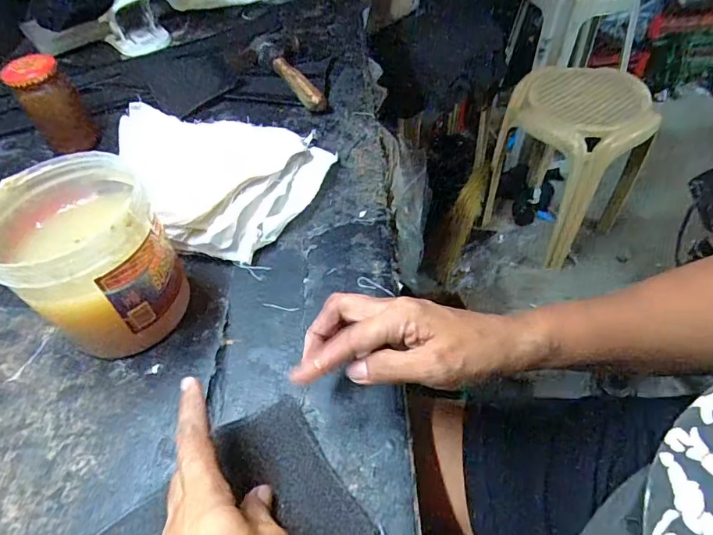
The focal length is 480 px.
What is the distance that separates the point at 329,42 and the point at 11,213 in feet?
1.68

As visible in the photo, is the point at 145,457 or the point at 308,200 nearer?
the point at 145,457

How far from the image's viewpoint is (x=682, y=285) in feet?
1.09

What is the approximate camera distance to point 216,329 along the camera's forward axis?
407 millimetres

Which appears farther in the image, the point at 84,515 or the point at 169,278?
the point at 169,278

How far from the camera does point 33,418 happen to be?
36.7 centimetres

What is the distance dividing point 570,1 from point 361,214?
1.19 m

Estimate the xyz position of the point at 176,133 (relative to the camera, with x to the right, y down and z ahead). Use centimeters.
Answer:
(-21.2, -15.8, 55.6)

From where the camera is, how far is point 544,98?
1.14m

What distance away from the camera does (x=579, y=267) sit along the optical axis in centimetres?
135.1

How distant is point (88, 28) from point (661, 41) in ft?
6.08

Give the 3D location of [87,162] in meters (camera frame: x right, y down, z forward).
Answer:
(-0.214, -0.084, 0.372)

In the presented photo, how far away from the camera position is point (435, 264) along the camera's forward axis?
136.7cm

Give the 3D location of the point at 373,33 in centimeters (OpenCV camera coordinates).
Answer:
(4.6, -63.3, 128.4)

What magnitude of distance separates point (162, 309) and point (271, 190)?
0.531ft

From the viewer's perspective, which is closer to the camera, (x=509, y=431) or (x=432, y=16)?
(x=509, y=431)

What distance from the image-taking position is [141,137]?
556 mm

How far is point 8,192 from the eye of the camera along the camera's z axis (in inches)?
13.96

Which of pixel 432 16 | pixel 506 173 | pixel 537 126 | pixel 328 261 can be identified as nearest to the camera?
pixel 328 261

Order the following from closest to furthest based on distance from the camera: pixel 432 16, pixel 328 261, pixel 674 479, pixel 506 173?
pixel 674 479
pixel 328 261
pixel 432 16
pixel 506 173

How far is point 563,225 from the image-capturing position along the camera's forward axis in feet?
4.17

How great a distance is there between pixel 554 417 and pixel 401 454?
133 millimetres

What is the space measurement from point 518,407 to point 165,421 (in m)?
0.28
